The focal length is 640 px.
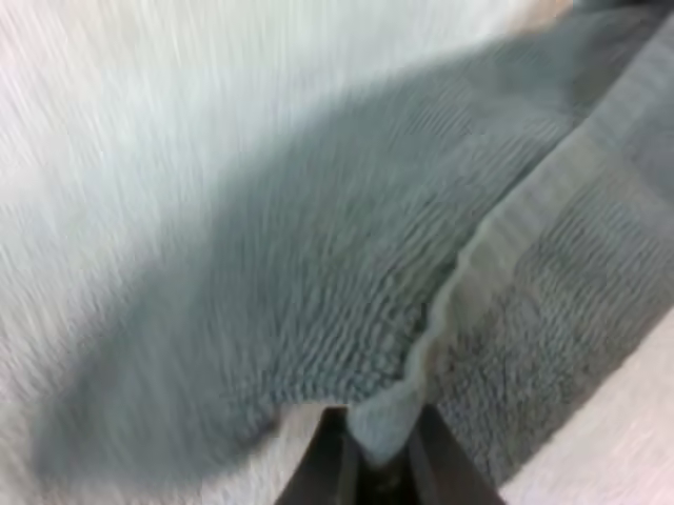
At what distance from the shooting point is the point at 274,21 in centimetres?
28.3

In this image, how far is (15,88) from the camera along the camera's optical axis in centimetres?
25.8

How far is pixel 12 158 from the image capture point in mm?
253

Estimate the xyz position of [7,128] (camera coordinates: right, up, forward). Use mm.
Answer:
(-136, 54, 256)

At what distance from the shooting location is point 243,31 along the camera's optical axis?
0.918 ft

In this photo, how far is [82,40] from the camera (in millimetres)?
266

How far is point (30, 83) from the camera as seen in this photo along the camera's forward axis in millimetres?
260

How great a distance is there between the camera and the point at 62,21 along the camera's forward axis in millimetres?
265

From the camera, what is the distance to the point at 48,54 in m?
0.26

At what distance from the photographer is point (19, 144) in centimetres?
25.6
